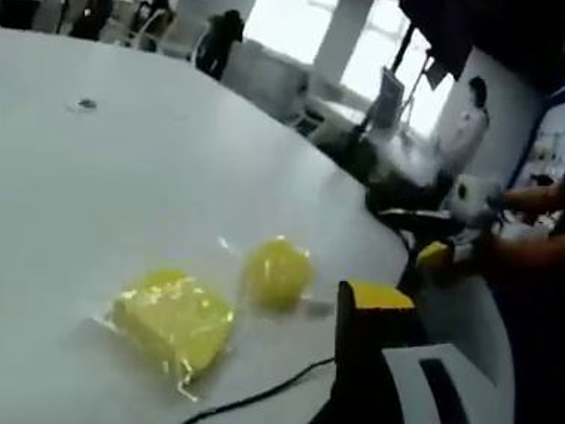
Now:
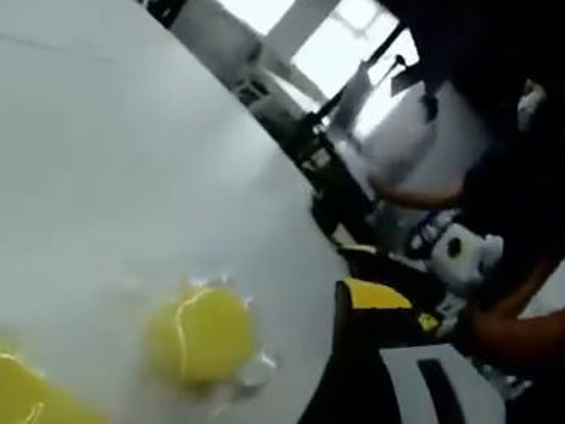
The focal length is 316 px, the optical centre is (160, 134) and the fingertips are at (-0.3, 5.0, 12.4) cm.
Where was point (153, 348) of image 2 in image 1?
[245, 282]
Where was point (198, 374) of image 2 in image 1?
[278, 292]
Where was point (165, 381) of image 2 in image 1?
[252, 302]
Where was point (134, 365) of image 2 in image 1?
[233, 290]
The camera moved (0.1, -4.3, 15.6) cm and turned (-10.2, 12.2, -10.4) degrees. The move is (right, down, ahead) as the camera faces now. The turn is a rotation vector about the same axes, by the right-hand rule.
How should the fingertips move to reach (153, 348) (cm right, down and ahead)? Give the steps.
In image 1: (245, 282)
Lens distortion: too large to triangulate
Depth by eye ≈ 19.2 cm
Right of the camera ≈ -0.5 cm
Down from the camera ≈ 15.6 cm
From the fingertips = (right, down, depth) - fingertips = (-0.5, 15.6, 19.2) - (-0.3, 5.0, 12.4) = (-0.2, 10.6, 6.8) cm
Is that point where the fingertips would close? no
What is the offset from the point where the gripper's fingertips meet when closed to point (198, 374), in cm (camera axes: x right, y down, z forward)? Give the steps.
In image 1: (278, 292)
Lens distortion: too large to triangulate
Depth by eye ≈ 15.7 cm
Right of the camera ≈ 2.4 cm
Down from the camera ≈ 15.2 cm
From the fingertips = (right, down, depth) - fingertips = (2.4, 15.2, 15.7) - (-0.3, 5.0, 12.4) = (2.7, 10.2, 3.3) cm
Is that point where the fingertips would close? no
